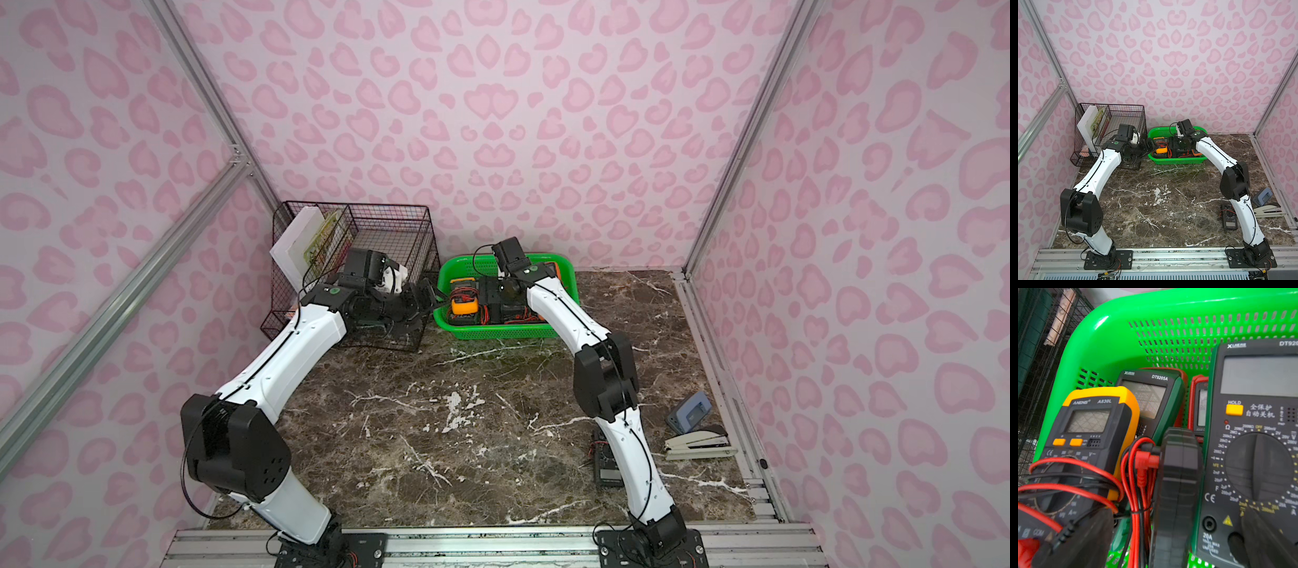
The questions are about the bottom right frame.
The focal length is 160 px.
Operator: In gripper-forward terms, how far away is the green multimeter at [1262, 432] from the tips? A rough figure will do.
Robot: Approximately 4 centimetres
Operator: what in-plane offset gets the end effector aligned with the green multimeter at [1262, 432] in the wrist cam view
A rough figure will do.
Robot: Right: 6 centimetres, up: 3 centimetres
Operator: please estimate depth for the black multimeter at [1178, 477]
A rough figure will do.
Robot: Approximately 9 centimetres
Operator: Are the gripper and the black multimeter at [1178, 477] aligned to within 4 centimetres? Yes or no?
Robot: Yes
